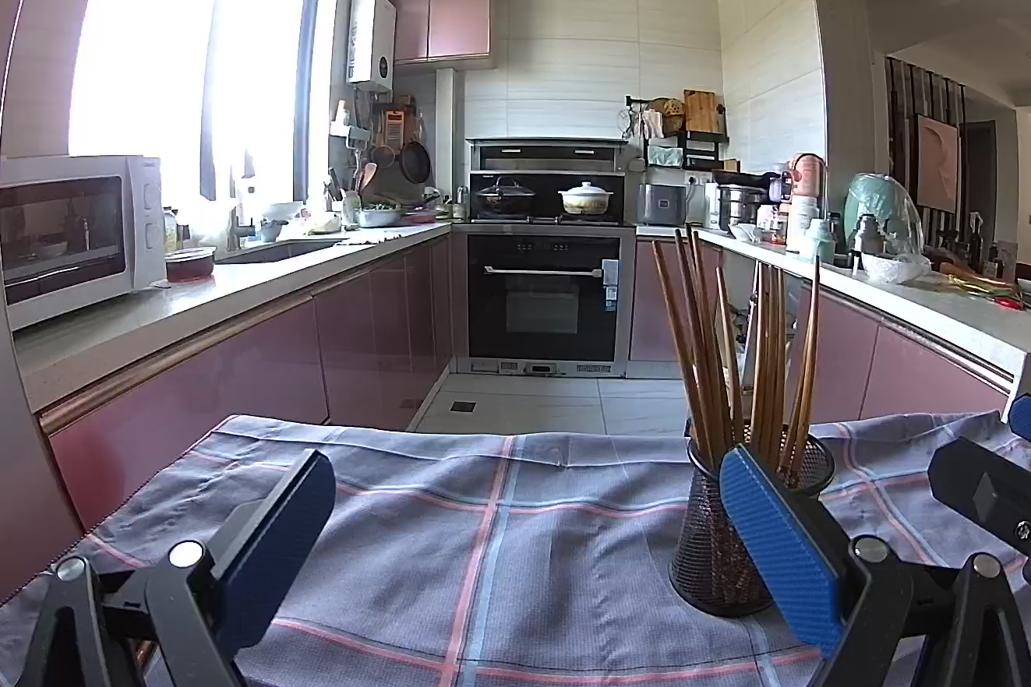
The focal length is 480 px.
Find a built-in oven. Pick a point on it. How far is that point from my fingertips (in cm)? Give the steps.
Where the fingertips would meet: at (526, 439), depth ≈ 13.1 cm
Built-in oven: at (547, 301), depth ≈ 245.7 cm
Ahead = object depth - fingertip depth = 245.7 - 13.1 = 232.6 cm
Right of the fingertips ≈ 10.5 cm
Down from the fingertips ≈ -10.5 cm
Total distance = √(ahead² + right² + down²) = √(232.6² + 10.5² + (-10.5)²) = 233.1 cm
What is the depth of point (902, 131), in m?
2.563
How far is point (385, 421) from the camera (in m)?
1.538
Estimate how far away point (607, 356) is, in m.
2.505
